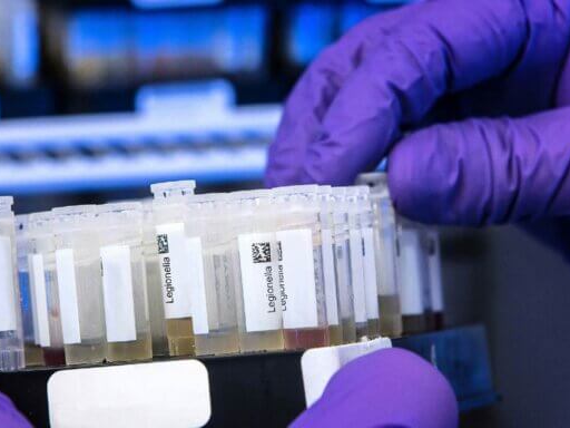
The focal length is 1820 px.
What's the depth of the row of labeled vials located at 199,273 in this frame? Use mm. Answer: Roughly 482 millimeters.
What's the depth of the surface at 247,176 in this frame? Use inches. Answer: Looks like 34.5 inches.
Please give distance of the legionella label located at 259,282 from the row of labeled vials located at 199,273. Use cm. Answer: Looks like 1.7 centimeters.
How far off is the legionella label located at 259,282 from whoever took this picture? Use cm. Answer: Roughly 47.7 centimeters.
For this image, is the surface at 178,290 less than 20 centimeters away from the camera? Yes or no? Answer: no
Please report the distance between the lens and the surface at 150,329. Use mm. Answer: 494 millimeters.
